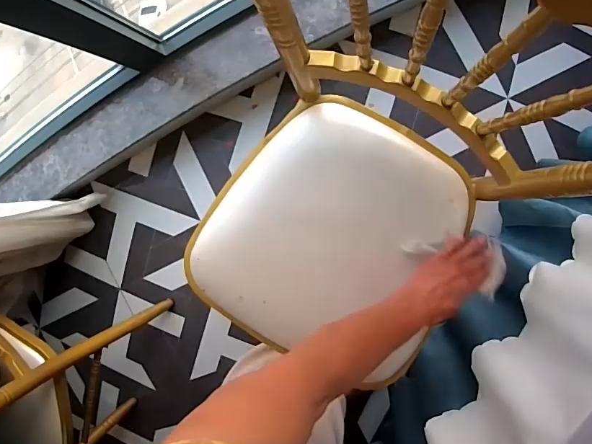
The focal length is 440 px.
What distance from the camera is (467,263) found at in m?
0.60

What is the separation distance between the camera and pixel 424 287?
0.55 metres

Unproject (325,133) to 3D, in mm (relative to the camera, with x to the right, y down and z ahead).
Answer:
(44, -130, 642)

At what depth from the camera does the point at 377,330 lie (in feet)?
1.47

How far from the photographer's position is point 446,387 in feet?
2.40

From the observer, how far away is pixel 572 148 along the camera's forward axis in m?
0.95

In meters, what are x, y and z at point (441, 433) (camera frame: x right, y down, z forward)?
(0.227, 0.326, 0.601)

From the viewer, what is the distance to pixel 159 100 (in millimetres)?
970

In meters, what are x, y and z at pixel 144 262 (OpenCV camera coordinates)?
(-0.421, 0.114, 1.179)

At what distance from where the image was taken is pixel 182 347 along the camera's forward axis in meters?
1.20

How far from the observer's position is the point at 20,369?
0.66 m

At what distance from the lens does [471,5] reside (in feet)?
3.11
